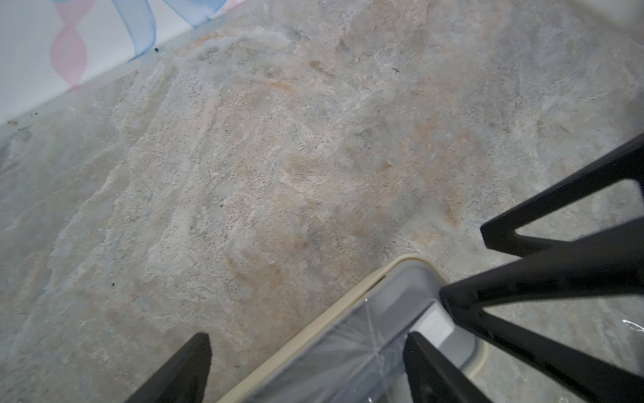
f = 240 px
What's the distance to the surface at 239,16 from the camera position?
approximately 264 mm
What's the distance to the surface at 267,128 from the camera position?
approximately 213 mm
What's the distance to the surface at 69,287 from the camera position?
approximately 155 mm
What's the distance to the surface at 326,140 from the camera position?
approximately 212 mm
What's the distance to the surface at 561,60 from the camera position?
approximately 270 mm
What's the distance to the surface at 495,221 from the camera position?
approximately 146 mm
